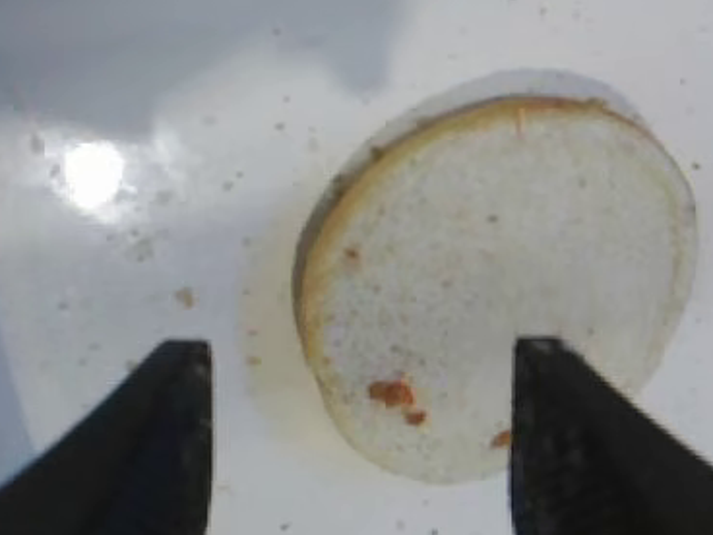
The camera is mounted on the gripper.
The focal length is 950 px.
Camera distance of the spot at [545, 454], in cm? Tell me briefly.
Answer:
The distance from the camera to the spot at [545, 454] is 10.5 cm.
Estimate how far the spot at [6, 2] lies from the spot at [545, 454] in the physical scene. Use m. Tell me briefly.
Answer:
The spot at [6, 2] lies at a distance from the spot at [545, 454] of about 0.118 m.
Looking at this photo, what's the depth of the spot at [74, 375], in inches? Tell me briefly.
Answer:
From the viewpoint of this photo, the spot at [74, 375] is 7.7 in away.
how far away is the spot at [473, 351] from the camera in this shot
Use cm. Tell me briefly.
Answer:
The spot at [473, 351] lies at roughly 21.2 cm from the camera.
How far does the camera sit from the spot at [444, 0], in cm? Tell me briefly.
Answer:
Measured from the camera, the spot at [444, 0] is 18.3 cm away.
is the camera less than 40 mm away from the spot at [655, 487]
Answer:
No.
